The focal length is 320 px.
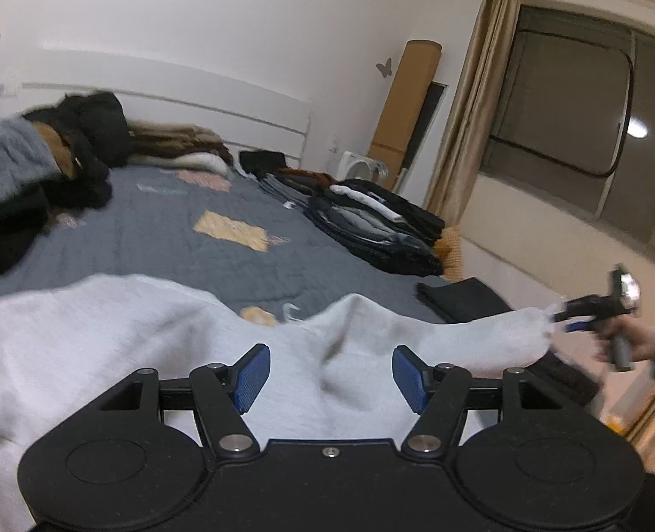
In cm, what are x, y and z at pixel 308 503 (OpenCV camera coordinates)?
(-0.3, 4.1, 4.4)

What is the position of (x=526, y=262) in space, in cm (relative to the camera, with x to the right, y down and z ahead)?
(104.9, -2.2, 146.5)

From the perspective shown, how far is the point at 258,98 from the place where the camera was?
1642 mm

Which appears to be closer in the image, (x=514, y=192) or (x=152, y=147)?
(x=152, y=147)

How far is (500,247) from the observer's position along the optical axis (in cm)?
158.2

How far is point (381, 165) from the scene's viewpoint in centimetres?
204.7

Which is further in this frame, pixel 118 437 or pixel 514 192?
pixel 514 192

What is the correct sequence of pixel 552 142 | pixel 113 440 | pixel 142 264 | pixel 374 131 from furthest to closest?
pixel 374 131
pixel 552 142
pixel 142 264
pixel 113 440

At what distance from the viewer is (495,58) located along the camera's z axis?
4.629ft

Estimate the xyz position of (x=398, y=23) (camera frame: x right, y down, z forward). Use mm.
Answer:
(528, -1824, 1869)

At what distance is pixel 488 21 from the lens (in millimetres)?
1385

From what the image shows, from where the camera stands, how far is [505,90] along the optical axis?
158.4 centimetres

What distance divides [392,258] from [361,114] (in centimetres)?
163.1

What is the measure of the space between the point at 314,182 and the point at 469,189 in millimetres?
986

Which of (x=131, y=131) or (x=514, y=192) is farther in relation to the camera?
(x=514, y=192)

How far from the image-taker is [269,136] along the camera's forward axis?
179.2 cm

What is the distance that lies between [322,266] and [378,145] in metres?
1.640

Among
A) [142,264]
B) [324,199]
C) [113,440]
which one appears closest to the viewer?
[113,440]

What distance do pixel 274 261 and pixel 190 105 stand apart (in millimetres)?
1247

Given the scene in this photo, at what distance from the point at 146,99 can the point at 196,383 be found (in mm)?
1709

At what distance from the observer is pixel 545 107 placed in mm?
1408

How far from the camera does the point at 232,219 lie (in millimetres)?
911

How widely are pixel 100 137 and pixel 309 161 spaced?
1351 mm
